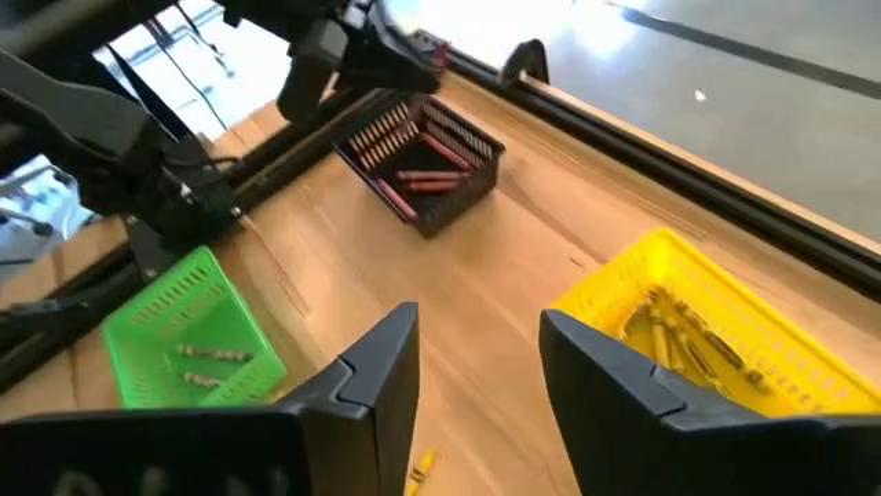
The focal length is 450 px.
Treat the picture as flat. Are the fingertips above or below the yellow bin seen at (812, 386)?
Above.
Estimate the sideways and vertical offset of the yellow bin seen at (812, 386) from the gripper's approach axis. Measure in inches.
Right: 7.8 inches, down: 4.3 inches.
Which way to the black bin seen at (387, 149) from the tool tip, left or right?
Left.
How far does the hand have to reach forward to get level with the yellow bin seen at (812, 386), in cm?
11.5 centimetres.
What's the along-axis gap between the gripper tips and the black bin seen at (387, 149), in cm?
40.5 centimetres.
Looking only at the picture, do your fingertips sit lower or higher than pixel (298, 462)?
Higher.
